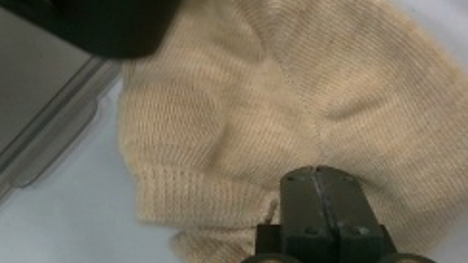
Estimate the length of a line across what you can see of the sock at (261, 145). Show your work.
True size ≈ 6.5 cm
Edge pixels: (160, 224), (414, 26)
Size in pixels = √((414 − 160)² + (224 − 26)²) = 322 px
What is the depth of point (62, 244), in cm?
14.0
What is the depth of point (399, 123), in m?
0.083
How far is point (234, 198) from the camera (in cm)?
9.2
